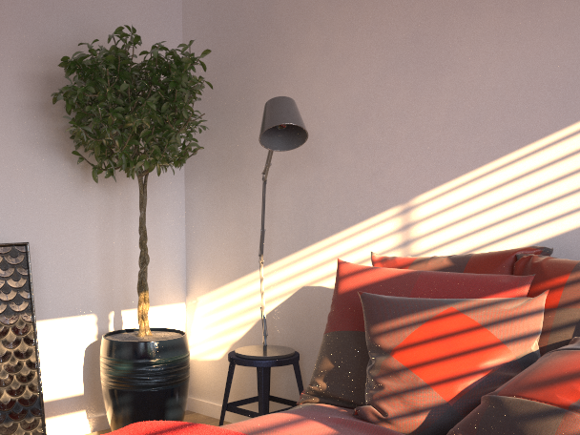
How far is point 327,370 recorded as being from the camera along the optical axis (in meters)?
2.97

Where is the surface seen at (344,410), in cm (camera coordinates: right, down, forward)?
(18, 63, 273)

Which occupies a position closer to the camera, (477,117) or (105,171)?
(477,117)

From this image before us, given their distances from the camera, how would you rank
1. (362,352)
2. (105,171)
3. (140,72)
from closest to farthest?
1. (362,352)
2. (140,72)
3. (105,171)

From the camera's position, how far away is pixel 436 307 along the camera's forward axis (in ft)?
9.13

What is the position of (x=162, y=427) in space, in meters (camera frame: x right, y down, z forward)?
(-0.35, 0.57, 2.26)

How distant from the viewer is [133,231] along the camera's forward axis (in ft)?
14.6

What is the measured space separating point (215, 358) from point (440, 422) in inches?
88.6

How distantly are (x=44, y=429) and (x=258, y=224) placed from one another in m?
1.44

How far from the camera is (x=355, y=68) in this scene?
3.85 m

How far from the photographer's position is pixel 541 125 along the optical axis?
10.6ft

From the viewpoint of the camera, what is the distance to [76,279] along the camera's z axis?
4212mm

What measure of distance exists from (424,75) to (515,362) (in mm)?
1441

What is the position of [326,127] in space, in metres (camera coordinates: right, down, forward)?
(0.17, -0.42, 3.98)

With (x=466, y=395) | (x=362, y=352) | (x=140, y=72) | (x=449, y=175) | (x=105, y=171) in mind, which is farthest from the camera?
(x=105, y=171)

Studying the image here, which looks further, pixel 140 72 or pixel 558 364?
pixel 140 72

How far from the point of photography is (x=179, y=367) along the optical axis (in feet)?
13.0

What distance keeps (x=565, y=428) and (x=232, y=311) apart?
103 inches

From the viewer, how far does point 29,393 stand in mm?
3756

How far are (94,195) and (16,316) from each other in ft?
2.66

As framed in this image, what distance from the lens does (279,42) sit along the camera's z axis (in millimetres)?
4172

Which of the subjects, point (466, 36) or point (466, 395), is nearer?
point (466, 395)

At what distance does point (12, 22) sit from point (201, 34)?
40.9 inches
